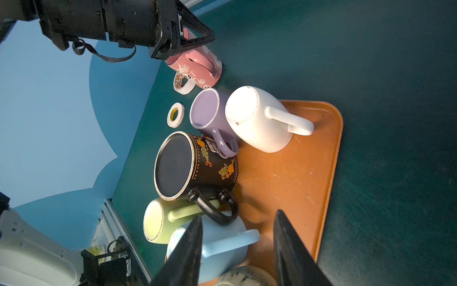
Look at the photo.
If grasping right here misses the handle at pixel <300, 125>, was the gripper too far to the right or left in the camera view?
left
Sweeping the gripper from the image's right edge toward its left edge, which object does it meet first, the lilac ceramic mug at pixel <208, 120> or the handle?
the handle
